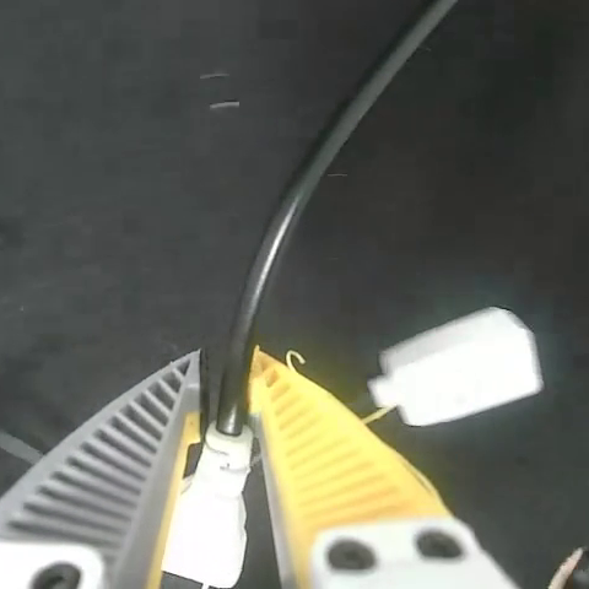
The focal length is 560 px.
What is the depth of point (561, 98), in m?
0.186
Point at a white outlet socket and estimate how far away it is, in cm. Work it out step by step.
Location: (461, 366)
Edge pixels: (372, 396), (535, 343)
Apparent size = √((535 − 372)² + (396 − 343)²) = 171 px
Actual size ≈ 6.6 cm
Distance = focal length × actual size / apparent size = 560 × 6.6 / 171 = 21.6 cm
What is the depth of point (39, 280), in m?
0.199
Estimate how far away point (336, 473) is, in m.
0.092
